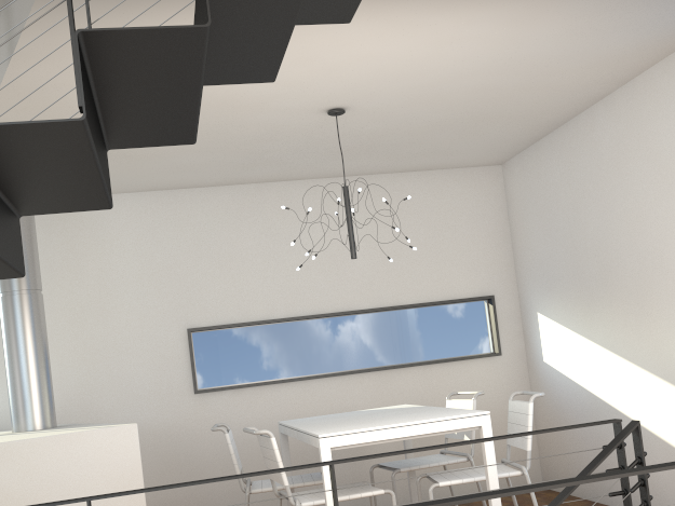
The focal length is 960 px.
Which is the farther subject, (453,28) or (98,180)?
(453,28)

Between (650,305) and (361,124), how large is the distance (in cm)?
173

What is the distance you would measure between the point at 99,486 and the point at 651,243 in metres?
2.79

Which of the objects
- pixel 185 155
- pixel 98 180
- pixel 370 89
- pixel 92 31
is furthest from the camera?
pixel 185 155

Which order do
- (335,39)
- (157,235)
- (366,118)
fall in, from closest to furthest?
1. (335,39)
2. (366,118)
3. (157,235)

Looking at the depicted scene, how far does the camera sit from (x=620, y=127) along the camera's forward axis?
4.83m

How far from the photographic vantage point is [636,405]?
4.88 metres

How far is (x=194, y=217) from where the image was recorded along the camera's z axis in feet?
20.0

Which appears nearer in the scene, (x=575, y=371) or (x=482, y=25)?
(x=482, y=25)

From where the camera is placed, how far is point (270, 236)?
243 inches

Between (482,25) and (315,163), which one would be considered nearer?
(482,25)

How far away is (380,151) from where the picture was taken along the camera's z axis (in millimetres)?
5666

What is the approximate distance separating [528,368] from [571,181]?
1.48 metres

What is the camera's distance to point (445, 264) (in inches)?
250

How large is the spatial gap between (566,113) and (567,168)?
0.38 meters

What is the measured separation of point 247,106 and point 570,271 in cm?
224

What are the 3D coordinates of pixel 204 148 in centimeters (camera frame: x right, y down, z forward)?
(-69, -55, 512)

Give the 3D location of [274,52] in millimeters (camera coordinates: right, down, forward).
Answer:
(-162, -526, 2573)

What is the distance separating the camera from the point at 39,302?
5.09m

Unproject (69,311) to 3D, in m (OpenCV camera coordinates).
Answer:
(-1.61, 0.36, 5.89)

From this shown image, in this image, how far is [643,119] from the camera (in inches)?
181

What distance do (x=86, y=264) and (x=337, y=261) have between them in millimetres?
1546

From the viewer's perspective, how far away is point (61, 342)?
586 cm
